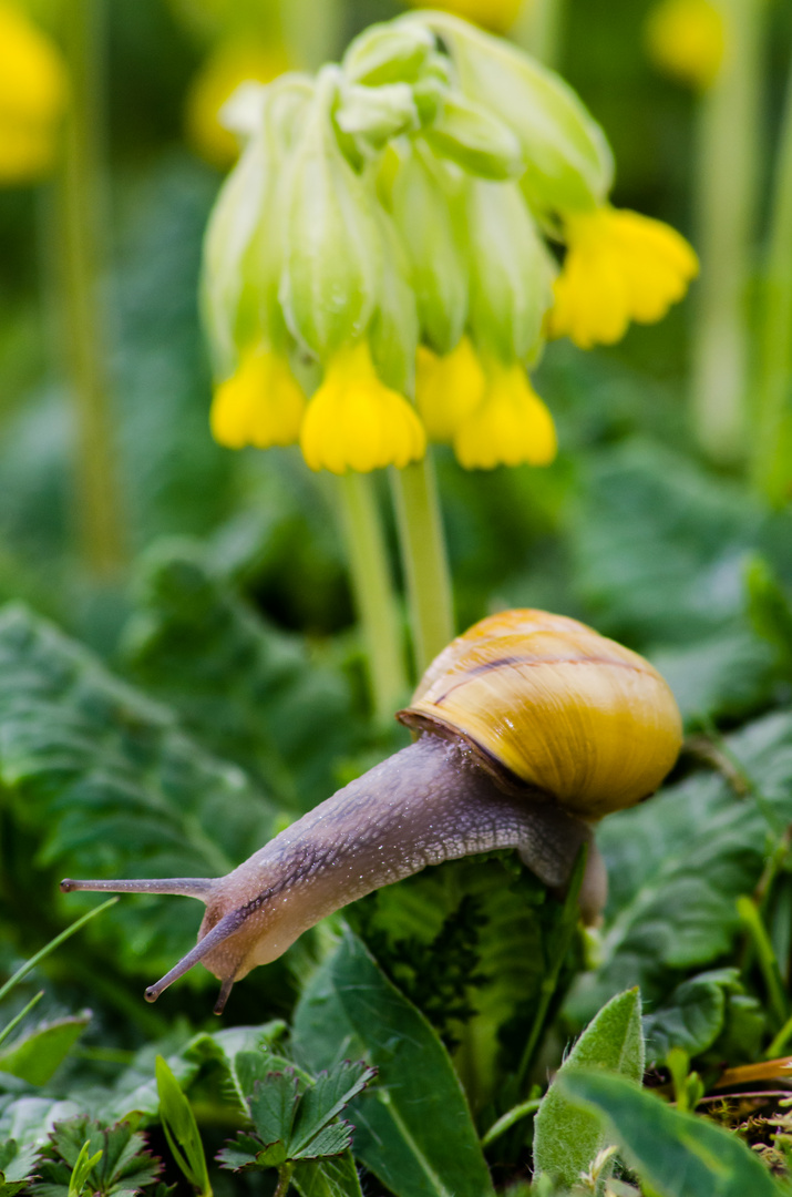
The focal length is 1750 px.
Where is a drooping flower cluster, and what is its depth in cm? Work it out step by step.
Location: (419, 253)
Opposite edges: (214, 432), (580, 105)
Span in the image = √((580 − 214)² + (432 − 105)²) = 491 px
Real span ≈ 3.9 cm
Depth = focal length × real span / span in the image = 1750 × 3.9 / 491 = 13.9 cm
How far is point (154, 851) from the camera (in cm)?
14.8
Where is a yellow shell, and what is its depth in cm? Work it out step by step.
Location: (554, 707)
Opposite edges: (432, 662), (676, 756)
Span in the image = √((676 − 432)² + (756 − 662)²) = 261 px
Real span ≈ 1.9 cm
Depth = focal length × real span / span in the image = 1750 × 1.9 / 261 = 12.7 cm
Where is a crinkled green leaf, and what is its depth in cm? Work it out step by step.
Location: (238, 675)
Opposite edges: (143, 574), (333, 788)
Span in the image = √((333 − 143)² + (788 − 574)²) = 286 px
Real span ≈ 2.8 cm
Depth = focal length × real span / span in the image = 1750 × 2.8 / 286 = 17.1 cm
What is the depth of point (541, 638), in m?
0.127
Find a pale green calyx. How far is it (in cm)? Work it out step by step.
Location: (328, 235)
Opposite edges: (324, 70), (330, 353)
Span in the image = √((330 − 324)² + (353 − 70)²) = 283 px
Real span ≈ 2.1 cm
Depth = focal length × real span / span in the image = 1750 × 2.1 / 283 = 13.0 cm
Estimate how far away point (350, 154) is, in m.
0.135
